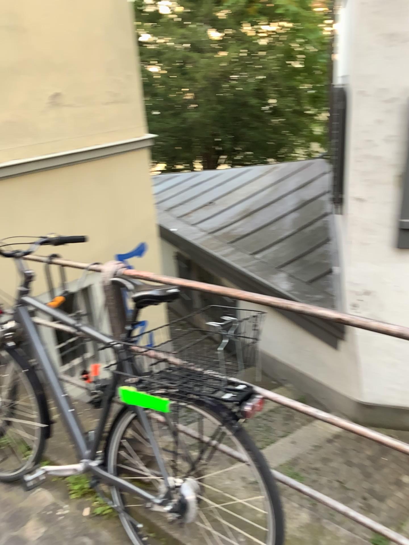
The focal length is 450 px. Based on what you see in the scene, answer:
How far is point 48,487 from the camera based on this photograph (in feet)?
6.62

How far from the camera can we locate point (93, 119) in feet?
13.6

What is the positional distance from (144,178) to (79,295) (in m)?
1.39

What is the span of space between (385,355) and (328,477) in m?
1.23

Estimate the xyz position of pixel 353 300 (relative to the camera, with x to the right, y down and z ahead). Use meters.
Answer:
(1.37, 0.27, 4.17)

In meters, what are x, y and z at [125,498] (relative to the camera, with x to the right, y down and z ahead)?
(-0.31, 0.88, 1.74)

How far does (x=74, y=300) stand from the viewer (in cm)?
457

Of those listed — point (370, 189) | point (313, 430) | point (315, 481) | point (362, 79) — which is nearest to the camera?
point (362, 79)

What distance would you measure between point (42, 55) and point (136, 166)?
1325 millimetres

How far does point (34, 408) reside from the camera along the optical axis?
7.70ft

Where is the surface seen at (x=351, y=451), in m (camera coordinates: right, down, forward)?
(1.37, 1.69, 4.23)

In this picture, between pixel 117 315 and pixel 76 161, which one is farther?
pixel 76 161

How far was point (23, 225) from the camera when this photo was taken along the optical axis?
12.6ft

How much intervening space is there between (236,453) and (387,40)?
3.08 metres

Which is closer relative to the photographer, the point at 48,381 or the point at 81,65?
the point at 48,381

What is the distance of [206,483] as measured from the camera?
1.88m

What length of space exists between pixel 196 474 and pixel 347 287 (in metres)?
2.97

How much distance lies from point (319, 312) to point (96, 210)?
3.52 meters

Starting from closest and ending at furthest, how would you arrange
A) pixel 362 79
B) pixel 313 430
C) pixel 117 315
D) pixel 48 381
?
pixel 117 315, pixel 48 381, pixel 362 79, pixel 313 430

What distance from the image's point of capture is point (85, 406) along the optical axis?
95.0 inches

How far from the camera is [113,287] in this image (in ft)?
5.46

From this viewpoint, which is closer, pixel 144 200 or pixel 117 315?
pixel 117 315

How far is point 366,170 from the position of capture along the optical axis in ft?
12.1
